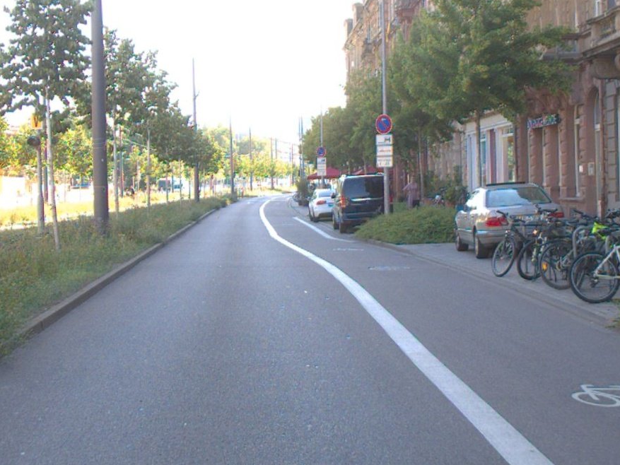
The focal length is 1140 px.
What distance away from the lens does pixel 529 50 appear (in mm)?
31640

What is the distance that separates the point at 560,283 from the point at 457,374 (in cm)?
791

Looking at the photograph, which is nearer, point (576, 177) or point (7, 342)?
point (7, 342)

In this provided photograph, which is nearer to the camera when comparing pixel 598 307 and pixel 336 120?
pixel 598 307

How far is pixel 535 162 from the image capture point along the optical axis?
43607 millimetres

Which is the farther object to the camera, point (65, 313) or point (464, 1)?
point (464, 1)

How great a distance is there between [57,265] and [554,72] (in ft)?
52.5

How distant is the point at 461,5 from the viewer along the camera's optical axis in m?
31.5

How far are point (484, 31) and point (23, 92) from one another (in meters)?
14.1

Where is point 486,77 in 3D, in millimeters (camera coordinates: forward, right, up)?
(29579, 4550, 3824)

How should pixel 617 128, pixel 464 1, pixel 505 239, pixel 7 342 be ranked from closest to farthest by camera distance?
pixel 7 342, pixel 505 239, pixel 464 1, pixel 617 128

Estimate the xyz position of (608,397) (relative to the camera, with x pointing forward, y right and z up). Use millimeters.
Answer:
(8623, 2215, -1167)

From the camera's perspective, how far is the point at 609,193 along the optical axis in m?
34.5

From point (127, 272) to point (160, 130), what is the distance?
21706mm

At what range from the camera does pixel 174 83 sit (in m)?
41.2

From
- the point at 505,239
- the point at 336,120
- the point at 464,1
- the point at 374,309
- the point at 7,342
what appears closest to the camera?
the point at 7,342

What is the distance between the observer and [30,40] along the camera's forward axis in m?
21.2

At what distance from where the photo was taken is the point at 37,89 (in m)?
21.7

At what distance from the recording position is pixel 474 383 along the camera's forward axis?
935 centimetres

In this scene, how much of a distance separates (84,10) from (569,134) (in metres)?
22.4

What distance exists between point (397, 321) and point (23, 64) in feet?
37.1

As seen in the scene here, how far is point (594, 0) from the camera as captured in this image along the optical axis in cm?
3643

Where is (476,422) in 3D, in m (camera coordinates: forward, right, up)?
(7.74, 1.11, -1.22)
